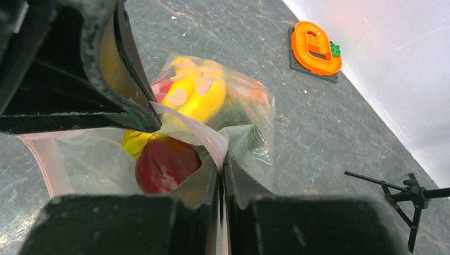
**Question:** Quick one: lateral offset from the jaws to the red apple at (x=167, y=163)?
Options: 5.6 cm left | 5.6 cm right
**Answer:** 5.6 cm left

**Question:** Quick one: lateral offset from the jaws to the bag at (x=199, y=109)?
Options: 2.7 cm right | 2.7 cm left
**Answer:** 2.7 cm left

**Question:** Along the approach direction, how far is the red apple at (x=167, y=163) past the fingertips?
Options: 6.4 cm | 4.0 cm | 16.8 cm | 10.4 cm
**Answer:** 4.0 cm

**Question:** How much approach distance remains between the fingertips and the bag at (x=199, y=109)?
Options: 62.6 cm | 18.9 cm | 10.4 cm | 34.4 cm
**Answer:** 10.4 cm

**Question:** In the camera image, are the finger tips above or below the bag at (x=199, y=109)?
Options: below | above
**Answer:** below

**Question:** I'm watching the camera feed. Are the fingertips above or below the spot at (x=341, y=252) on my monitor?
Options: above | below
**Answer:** above

